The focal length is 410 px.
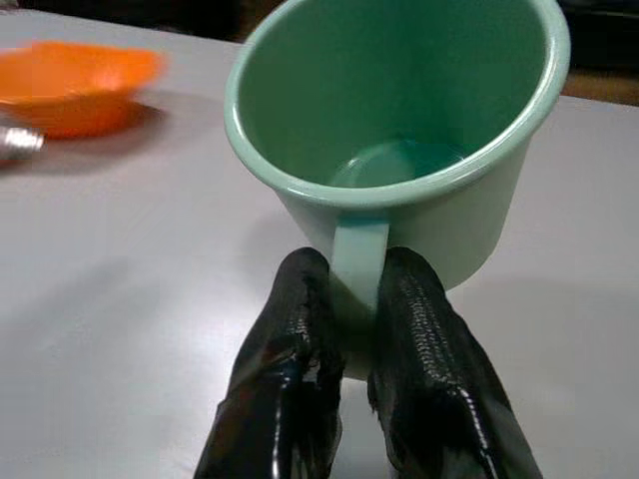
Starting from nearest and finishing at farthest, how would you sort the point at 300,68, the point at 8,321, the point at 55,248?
the point at 300,68, the point at 8,321, the point at 55,248

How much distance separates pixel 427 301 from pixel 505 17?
0.08m

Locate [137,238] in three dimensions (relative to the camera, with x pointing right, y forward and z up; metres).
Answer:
(-0.126, 0.277, -0.003)

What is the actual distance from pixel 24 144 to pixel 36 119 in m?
0.03

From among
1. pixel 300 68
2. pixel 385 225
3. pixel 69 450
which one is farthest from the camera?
pixel 69 450

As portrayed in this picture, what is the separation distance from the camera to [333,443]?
7.1 centimetres

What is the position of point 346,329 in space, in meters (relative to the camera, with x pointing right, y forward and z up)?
(0.005, 0.081, -0.019)

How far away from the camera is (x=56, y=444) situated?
0.17 meters

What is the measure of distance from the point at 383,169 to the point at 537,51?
0.09m

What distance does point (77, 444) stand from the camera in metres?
0.17

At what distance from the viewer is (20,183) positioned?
324mm

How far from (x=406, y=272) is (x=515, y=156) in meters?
0.03

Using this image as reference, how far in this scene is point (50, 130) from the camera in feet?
1.25

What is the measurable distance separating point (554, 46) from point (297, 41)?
0.07m

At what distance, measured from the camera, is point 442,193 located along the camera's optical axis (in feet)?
0.25

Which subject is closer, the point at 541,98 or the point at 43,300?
the point at 541,98

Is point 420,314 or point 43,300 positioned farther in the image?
point 43,300

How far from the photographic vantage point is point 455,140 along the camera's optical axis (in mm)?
163

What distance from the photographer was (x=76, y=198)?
0.31 meters

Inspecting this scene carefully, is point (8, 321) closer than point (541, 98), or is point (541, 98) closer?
point (541, 98)

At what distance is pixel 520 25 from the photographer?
0.10 metres

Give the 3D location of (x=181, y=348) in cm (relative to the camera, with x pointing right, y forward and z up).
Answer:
(-7.2, 20.9, -5.9)
